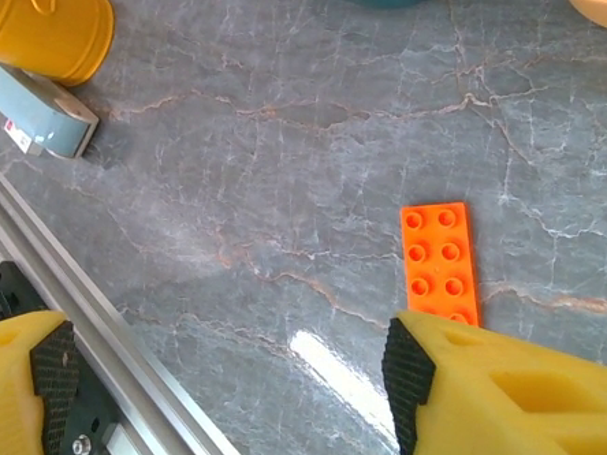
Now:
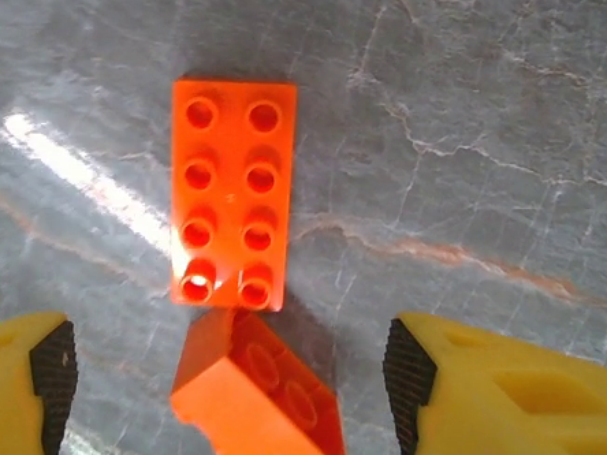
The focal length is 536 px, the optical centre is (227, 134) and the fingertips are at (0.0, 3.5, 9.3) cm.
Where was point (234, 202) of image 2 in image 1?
[438, 268]
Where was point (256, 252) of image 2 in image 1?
[453, 294]
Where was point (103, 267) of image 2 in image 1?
[373, 325]
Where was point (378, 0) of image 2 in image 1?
[506, 156]
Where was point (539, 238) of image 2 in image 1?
out of view
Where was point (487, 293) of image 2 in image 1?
out of view
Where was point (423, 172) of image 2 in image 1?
[560, 249]
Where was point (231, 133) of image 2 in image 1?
[430, 229]
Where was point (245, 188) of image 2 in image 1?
[442, 259]
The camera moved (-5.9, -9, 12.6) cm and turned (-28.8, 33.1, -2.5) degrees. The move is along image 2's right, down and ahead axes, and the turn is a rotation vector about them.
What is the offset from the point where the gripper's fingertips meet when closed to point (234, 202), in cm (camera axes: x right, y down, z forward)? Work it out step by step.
In image 1: (438, 268)
Lens distortion: small
Without the rotation = (438, 268) rotated by (28.8, -33.1, 2.5) degrees = (111, -13)
Parallax in y = -13 - 202 = -215 px
Pixels from centre = -13 - 134 = -147 px
Depth = (focal length * move down - pixels from centre * move ahead) / parallax = (536 * (-9) - (-147) * 12.6) / (-215) = (-4824 - (-1852.2)) / (-215) = -2971.8 / (-215) = 13.8 cm
Right of the camera = (x - centre x) * depth / focal length = (234 - 227) * 13.8 / 536 = 0.2 cm
Down from the camera = (y - centre y) * depth / focal length = (202 - 134) * 13.8 / 536 = 1.8 cm
Offset = (right, down, depth) - fingertips = (0.2, 1.8, 13.8) - (0.0, 3.5, 9.3) = (0.2, -1.7, 4.5) cm
Would the fingertips close on that exact spot? no
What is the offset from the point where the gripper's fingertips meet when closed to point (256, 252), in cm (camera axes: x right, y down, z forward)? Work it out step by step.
In image 1: (453, 294)
Lens distortion: small
Without the rotation = (453, 294) rotated by (28.8, -33.1, 2.5) degrees = (122, 12)
Parallax in y = 12 - 252 = -240 px
Pixels from centre = 12 - 134 = -122 px
Depth = (focal length * move down - pixels from centre * move ahead) / parallax = (536 * (-9) - (-122) * 12.6) / (-240) = (-4824 - (-1537.2)) / (-240) = -3286.8 / (-240) = 13.7 cm
Right of the camera = (x - centre x) * depth / focal length = (256 - 227) * 13.7 / 536 = 0.7 cm
Down from the camera = (y - centre y) * depth / focal length = (252 - 134) * 13.7 / 536 = 3.0 cm
Offset = (right, down, depth) - fingertips = (0.7, 3.0, 13.7) - (0.0, 3.5, 9.3) = (0.7, -0.5, 4.4) cm
Would the fingertips close on that exact spot? no
